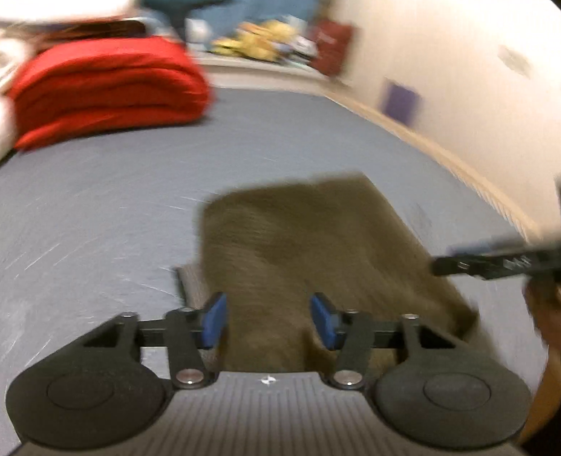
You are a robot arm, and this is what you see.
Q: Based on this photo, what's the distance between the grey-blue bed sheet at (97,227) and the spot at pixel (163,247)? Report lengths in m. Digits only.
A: 0.125
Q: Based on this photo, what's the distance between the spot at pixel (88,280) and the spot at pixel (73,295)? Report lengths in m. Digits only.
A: 0.030
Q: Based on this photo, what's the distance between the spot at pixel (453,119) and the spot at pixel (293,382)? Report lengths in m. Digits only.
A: 1.674
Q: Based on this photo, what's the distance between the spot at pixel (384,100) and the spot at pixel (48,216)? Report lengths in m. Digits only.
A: 1.676
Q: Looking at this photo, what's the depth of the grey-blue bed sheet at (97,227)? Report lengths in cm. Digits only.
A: 35.5
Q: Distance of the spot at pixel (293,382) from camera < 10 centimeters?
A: yes
